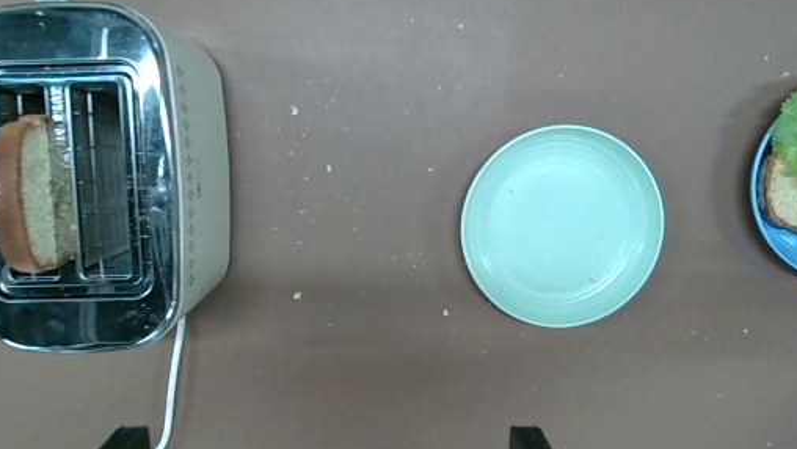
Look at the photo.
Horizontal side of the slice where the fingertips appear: right
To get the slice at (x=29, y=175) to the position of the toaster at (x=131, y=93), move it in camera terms 0.055 meters right, 0.057 meters up and 0.028 meters forward.
